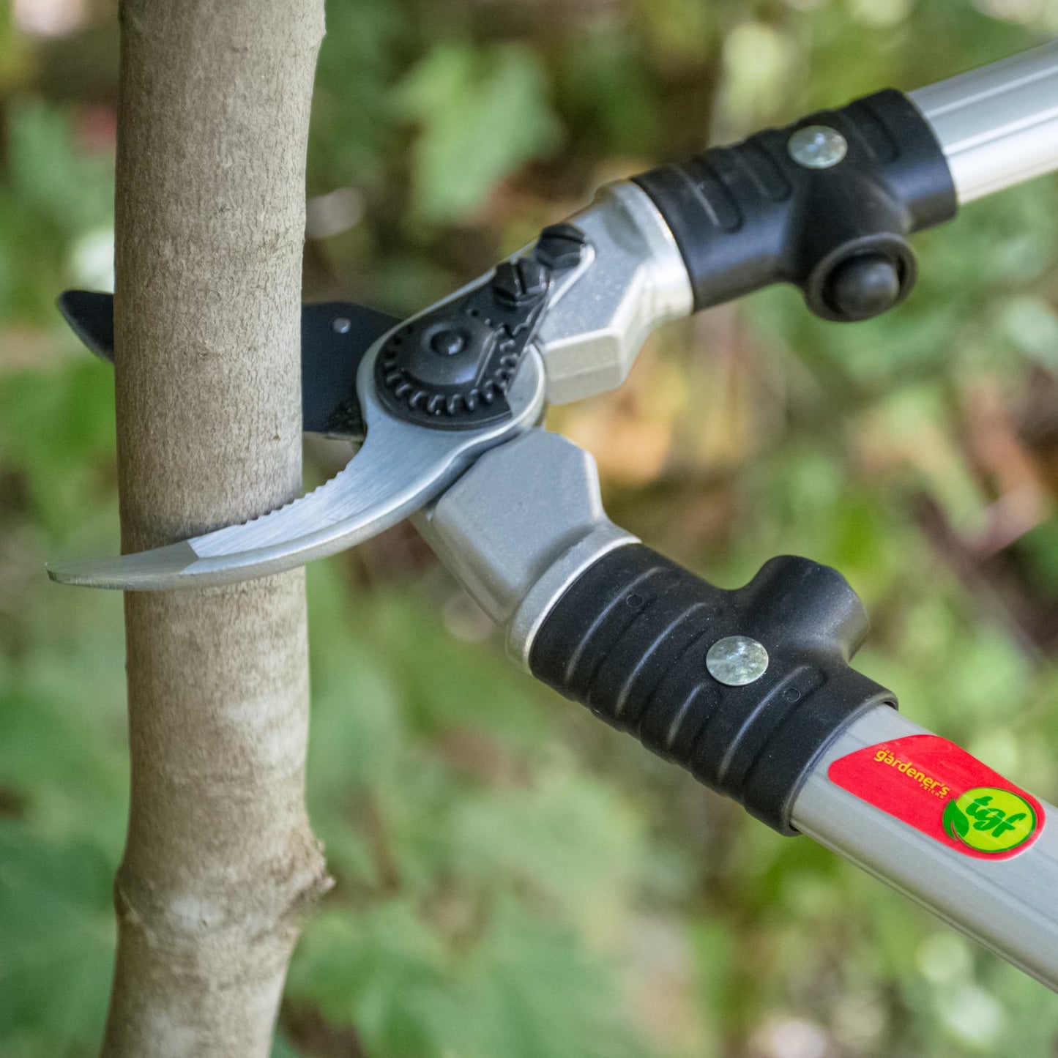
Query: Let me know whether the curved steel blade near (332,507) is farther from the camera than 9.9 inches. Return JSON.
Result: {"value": true}
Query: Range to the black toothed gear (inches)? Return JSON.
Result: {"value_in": 17.4}
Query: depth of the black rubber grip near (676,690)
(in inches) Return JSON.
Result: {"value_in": 15.7}
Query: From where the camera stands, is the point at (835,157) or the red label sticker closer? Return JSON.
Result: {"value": "red label sticker"}
